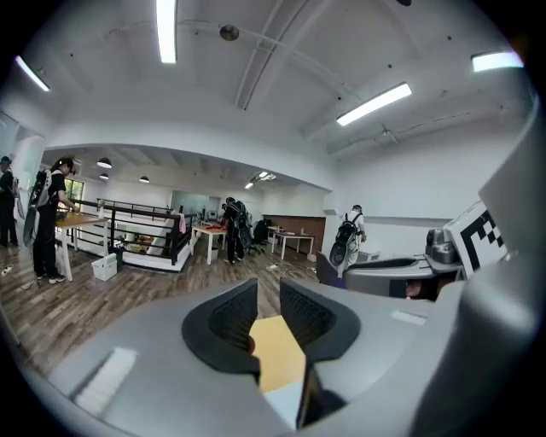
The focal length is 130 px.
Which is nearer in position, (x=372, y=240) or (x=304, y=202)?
(x=372, y=240)

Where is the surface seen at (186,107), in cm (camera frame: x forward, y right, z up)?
(184.4, -168.5, 218.6)

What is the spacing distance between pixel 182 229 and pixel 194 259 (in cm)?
97.9

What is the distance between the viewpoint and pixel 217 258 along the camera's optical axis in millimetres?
3067

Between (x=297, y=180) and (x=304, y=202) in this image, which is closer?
(x=297, y=180)

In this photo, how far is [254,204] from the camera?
6.632 m

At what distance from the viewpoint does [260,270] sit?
2.813 metres

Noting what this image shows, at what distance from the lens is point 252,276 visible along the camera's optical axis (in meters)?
2.396

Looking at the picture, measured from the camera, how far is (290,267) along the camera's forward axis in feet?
10.484

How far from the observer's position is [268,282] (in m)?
2.238

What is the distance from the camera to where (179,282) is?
1.636 meters

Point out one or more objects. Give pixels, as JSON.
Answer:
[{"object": "yellow table", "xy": [275, 350]}, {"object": "folder", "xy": [283, 408]}]

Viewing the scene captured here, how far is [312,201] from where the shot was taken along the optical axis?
14.914ft

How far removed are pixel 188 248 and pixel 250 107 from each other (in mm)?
3744

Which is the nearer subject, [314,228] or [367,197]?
[367,197]

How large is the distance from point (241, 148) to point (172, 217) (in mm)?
1835

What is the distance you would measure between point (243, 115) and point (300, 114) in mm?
1267

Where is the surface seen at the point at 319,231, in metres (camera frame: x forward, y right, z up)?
(4.213, 1.679, -0.523)
